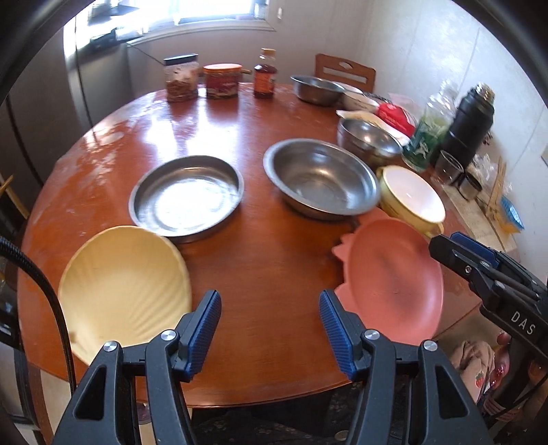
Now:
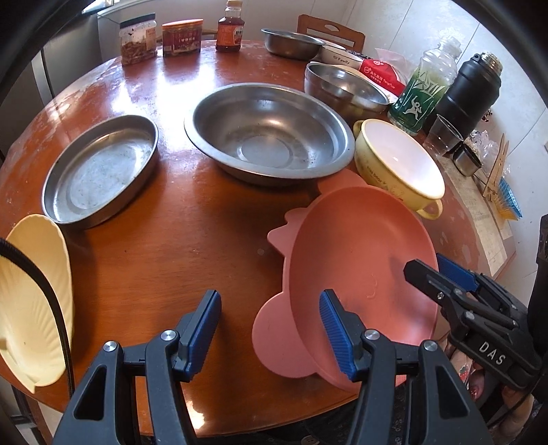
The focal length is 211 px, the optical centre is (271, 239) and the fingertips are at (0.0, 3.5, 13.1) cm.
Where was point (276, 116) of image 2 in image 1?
[324, 166]
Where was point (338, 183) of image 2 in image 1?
[371, 216]
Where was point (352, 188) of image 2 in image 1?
[382, 219]
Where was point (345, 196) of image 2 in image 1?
[378, 225]
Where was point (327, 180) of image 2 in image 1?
[364, 215]
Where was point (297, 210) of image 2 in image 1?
[348, 235]
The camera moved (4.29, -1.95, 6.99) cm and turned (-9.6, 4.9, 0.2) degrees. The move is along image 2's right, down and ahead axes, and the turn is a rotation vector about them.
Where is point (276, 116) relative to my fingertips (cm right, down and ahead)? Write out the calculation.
In image 1: (324, 166)
Lens distortion: too large to triangulate
Estimated depth ≈ 20.0 cm
Right of the camera ≈ 0.5 cm
Down from the camera ≈ -13.3 cm
Offset = (right, down, depth) − fingertips = (0.5, -13.3, 20.0) − (0.0, 3.5, 13.1) = (0.5, -16.8, 6.9) cm
Would the fingertips close on that exact spot? no
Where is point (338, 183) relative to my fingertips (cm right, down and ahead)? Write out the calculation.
In image 1: (371, 216)
Lens distortion: too large to triangulate
Estimated depth ≈ 15.1 cm
Right of the camera ≈ 5.1 cm
Down from the camera ≈ -4.3 cm
Offset = (right, down, depth) − fingertips = (5.1, -4.3, 15.1) − (0.0, 3.5, 13.1) = (5.1, -7.8, 2.0) cm
Would the fingertips close on that exact spot? no
